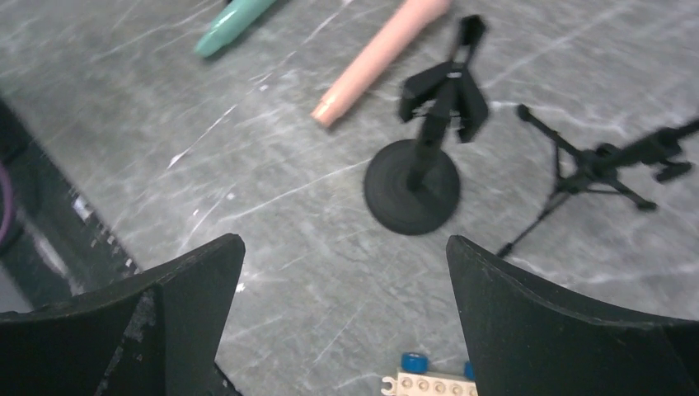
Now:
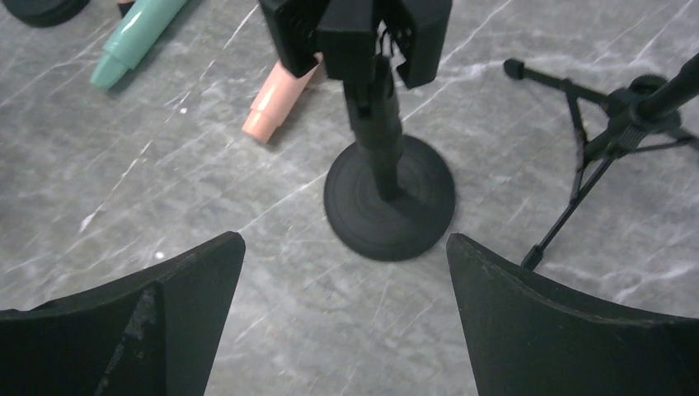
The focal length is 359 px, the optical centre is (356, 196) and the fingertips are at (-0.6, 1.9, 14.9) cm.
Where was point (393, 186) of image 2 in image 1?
[418, 182]
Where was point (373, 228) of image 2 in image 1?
[396, 207]
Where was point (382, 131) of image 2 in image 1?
[431, 153]
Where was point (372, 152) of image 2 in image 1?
[416, 160]
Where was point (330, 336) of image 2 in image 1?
[350, 278]
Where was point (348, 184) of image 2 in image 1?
[385, 172]
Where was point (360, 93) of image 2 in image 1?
[430, 133]
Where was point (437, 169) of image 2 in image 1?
[451, 175]
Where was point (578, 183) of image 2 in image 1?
[546, 205]
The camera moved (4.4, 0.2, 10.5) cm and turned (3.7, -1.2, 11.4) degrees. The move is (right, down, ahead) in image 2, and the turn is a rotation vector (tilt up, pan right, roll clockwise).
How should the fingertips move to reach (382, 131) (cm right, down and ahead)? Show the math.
In image 1: (431, 153)
Lens distortion: small
With the camera's turn undone = (431, 153) rotated by (-3.7, 1.2, -11.4) degrees = (431, 161)
Disparity in x = 431 - 382 = 49 px
Pixels from centre = 431 - 356 = 75 px
Depth = (focal length · move right - pixels from centre · move ahead) / disparity = (359 · 4.4 - 75 · 10.5) / 49 = (1579.6 - 787.5) / 49 = 792.1 / 49 = 16.2 cm
Right of the camera = (x - centre x) · depth / focal length = (382 - 356) · 16.2 / 359 = 1.2 cm
Down from the camera = (y - centre y) · depth / focal length = (131 - 196) · 16.2 / 359 = -2.9 cm
From the fingertips = (right, down, depth) - fingertips = (1.2, -2.9, 16.2) - (-0.6, 1.9, 14.9) = (1.8, -4.8, 1.3) cm
If I closed now, would that point be between the fingertips? no
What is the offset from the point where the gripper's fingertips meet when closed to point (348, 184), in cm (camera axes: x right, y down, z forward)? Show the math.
In image 1: (385, 172)
Lens distortion: small
With the camera's turn undone = (385, 172) rotated by (-3.7, 1.2, -11.4) degrees = (389, 189)
Disparity in x = 389 - 348 = 41 px
Pixels from centre = 389 - 356 = 33 px
Depth = (focal length · move right - pixels from centre · move ahead) / disparity = (359 · 4.4 - 33 · 10.5) / 41 = (1579.6 - 346.5) / 41 = 1233.1 / 41 = 30.1 cm
Right of the camera = (x - centre x) · depth / focal length = (348 - 356) · 30.1 / 359 = -0.7 cm
Down from the camera = (y - centre y) · depth / focal length = (184 - 196) · 30.1 / 359 = -1.0 cm
From the fingertips = (right, down, depth) - fingertips = (-0.7, -1.0, 30.1) - (-0.6, 1.9, 14.9) = (-0.1, -2.9, 15.2) cm
If I closed now, would that point be between the fingertips? no
